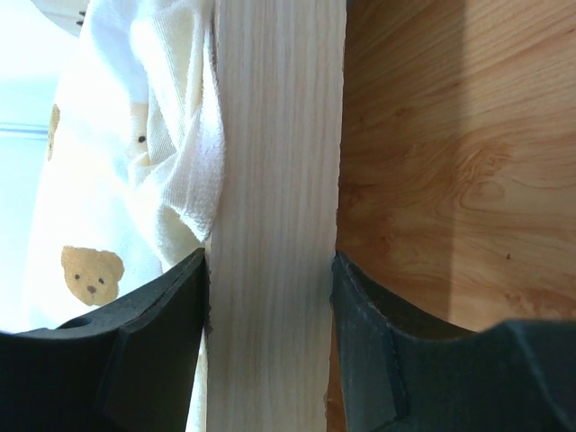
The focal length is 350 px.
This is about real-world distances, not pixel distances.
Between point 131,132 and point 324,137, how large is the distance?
0.088 meters

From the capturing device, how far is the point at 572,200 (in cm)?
12.4

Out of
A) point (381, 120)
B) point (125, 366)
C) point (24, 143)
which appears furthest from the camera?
point (24, 143)

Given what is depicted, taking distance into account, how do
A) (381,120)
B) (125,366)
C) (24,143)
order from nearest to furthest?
(125,366), (381,120), (24,143)

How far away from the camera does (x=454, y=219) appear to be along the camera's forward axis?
174 mm

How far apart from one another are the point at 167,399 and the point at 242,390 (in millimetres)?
49

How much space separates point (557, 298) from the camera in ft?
0.421

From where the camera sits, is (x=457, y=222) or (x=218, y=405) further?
(x=457, y=222)

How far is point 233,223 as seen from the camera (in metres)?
0.124

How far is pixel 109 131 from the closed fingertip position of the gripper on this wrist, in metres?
0.098

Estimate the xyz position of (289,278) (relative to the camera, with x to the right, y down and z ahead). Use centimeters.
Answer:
(0.1, 2.5, 13.3)

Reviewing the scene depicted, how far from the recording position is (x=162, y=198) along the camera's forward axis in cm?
12.6

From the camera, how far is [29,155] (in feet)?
2.697

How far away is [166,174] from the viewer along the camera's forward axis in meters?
0.134

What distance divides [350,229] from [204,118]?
17.3cm

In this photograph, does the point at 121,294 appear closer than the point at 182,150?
No

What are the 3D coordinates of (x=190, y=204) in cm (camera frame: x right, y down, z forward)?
(-3.3, -0.3, 12.1)

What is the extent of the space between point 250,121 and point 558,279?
127mm

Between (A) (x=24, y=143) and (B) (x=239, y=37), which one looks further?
(A) (x=24, y=143)

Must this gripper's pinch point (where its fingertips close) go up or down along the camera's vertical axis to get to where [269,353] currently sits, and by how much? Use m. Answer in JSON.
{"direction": "down", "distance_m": 0.035}

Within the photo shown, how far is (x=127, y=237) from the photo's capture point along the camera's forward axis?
0.551ft

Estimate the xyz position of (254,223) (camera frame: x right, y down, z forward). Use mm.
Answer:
(-11, 4, 127)

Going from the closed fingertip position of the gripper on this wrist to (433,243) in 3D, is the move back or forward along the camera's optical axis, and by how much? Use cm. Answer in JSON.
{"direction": "forward", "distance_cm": 3.8}

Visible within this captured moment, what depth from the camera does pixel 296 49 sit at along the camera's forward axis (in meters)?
0.124

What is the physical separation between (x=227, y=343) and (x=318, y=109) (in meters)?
0.093

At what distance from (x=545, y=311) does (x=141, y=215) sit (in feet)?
0.536

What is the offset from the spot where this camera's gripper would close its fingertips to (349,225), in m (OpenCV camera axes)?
(0.055, -0.010, 0.119)
